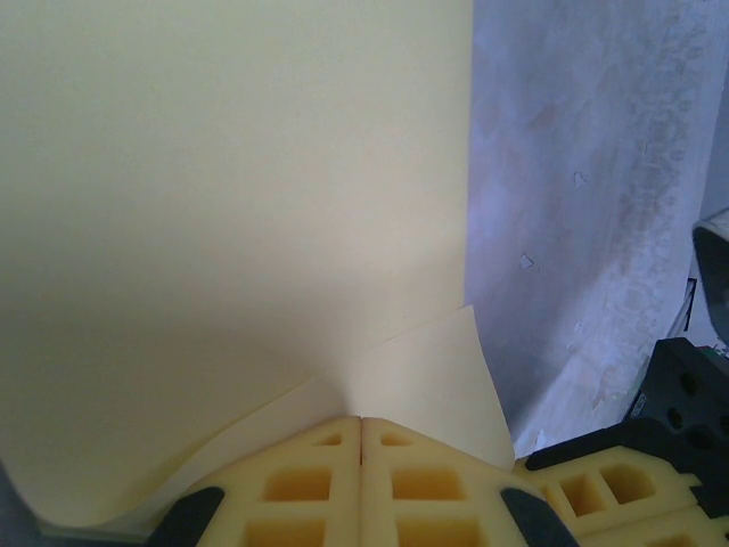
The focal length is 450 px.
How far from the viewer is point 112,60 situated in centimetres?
5.1

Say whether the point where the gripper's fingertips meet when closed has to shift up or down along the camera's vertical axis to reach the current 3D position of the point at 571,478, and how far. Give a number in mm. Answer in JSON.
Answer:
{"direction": "down", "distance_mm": 20}

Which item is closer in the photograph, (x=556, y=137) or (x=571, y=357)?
(x=556, y=137)

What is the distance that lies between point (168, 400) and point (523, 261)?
12.2 cm

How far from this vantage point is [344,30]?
0.076 meters

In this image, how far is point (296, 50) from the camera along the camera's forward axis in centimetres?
6.9

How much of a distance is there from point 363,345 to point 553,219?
105 millimetres

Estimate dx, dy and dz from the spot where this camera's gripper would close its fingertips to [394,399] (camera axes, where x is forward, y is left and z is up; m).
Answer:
(0.013, -0.008, 0.005)

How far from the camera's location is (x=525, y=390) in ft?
0.575

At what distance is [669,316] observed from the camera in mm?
466

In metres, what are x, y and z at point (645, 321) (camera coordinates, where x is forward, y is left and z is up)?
(0.356, -0.231, -0.036)

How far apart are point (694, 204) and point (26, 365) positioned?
1.858 ft

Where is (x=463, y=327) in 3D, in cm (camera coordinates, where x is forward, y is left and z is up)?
(12.6, -3.0, -1.4)

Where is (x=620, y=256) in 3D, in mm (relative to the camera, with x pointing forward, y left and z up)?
(253, -149, 12)

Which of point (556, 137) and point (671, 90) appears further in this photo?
point (671, 90)

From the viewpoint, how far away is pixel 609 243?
0.230 m

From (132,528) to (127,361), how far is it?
2.5cm

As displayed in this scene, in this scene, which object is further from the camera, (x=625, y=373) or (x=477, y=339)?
(x=625, y=373)

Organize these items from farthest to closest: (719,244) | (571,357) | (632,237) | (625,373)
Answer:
(625,373) > (632,237) > (571,357) > (719,244)

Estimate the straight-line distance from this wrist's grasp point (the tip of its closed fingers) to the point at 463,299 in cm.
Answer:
5.0

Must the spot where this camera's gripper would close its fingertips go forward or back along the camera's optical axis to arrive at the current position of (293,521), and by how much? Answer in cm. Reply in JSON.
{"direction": "back", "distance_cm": 3.4}

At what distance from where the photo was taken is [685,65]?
0.294 metres

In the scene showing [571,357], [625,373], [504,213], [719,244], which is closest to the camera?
[719,244]

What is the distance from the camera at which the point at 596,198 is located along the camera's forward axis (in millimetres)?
199

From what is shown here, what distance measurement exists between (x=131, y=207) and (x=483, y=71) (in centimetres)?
9.1

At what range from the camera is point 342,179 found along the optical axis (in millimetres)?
82

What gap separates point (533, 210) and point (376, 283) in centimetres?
8.0
